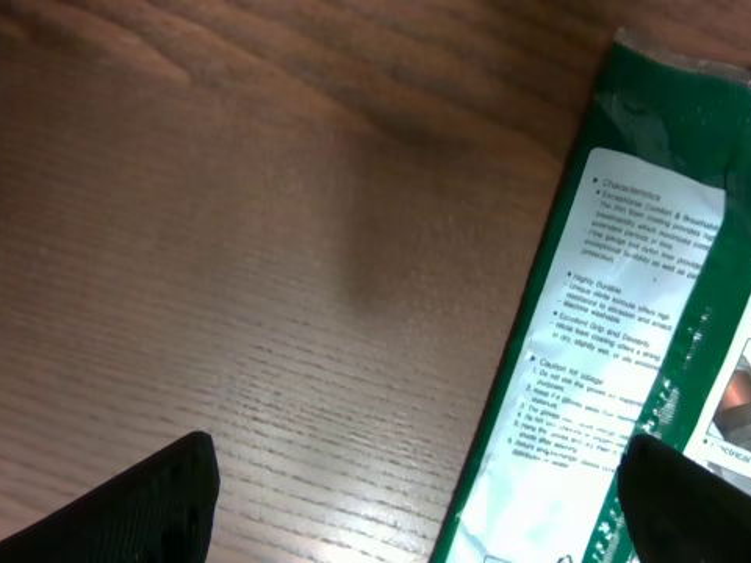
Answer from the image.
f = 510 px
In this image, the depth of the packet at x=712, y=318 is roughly 7.1 inches.
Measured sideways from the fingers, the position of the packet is 4.2 inches to the right.
